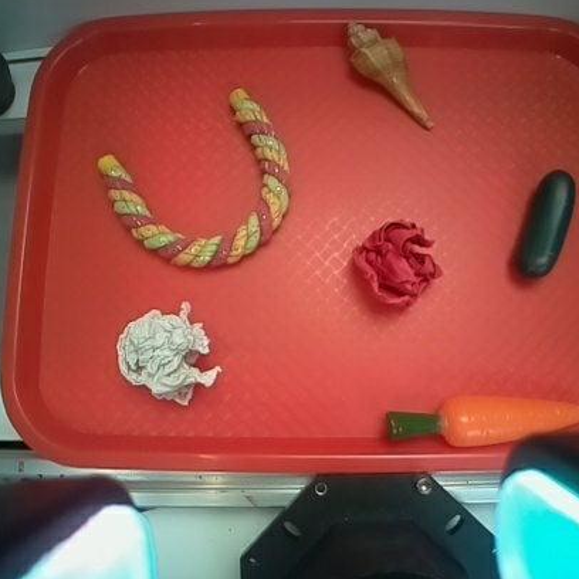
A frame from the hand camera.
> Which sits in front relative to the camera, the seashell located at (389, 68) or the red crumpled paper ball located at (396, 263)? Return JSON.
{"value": "red crumpled paper ball"}
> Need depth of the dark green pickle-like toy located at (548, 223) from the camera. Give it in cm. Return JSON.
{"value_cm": 27.9}
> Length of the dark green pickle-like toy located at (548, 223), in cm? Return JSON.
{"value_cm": 6.9}
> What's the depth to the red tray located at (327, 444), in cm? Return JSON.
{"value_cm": 27.7}
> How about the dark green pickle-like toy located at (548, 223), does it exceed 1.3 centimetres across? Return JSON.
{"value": true}
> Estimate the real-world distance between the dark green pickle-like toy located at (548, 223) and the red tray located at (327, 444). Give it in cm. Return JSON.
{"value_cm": 18.8}
